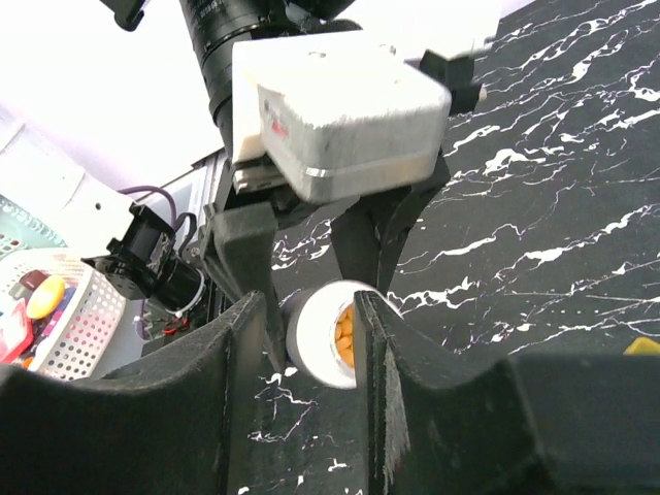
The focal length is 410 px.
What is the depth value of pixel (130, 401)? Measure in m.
0.045

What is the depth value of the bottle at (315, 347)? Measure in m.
0.183

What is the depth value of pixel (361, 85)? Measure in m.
0.095

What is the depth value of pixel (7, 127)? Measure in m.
0.332

